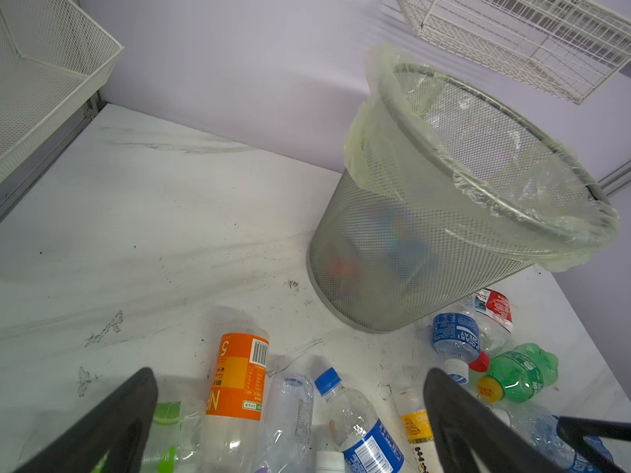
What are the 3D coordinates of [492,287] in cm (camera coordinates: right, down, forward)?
(38.8, 10.5, 62.7)

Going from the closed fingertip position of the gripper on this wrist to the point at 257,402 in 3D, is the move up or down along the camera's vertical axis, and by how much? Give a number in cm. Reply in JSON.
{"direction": "down", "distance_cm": 11.4}

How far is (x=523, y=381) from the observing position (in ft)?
1.412

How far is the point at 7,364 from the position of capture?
251 mm

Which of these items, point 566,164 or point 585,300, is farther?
point 585,300

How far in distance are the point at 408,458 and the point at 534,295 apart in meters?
0.512

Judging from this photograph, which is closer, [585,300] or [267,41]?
[267,41]

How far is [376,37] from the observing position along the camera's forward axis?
47.4 centimetres

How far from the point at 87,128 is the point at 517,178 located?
2.299 feet

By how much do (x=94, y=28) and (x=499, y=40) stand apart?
2.001 ft

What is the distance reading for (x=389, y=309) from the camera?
0.370m

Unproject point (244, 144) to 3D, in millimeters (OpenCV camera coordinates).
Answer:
(-163, -194, 587)

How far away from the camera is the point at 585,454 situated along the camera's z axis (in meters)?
0.225

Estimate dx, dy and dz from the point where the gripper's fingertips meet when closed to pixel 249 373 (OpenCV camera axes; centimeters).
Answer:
(-6.4, 8.8, 18.5)

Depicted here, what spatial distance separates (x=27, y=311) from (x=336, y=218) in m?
0.385

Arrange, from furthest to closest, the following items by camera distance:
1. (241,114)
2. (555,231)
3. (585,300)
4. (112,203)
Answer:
(585,300), (241,114), (112,203), (555,231)

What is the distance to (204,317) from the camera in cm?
35.3

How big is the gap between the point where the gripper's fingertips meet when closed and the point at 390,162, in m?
0.210

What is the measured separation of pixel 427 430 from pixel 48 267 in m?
0.508

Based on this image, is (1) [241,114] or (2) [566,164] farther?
(1) [241,114]

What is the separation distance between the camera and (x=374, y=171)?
27.9 cm

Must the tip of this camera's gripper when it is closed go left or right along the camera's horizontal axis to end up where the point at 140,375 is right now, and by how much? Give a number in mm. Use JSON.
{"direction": "left", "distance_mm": 49}

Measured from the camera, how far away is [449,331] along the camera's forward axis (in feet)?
1.446

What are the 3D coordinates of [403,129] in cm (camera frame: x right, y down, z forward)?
(7.4, -8.6, 23.3)

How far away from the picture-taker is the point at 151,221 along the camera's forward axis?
40.0 cm

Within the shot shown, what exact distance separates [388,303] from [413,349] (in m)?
0.147

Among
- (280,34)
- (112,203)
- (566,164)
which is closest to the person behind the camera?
(566,164)
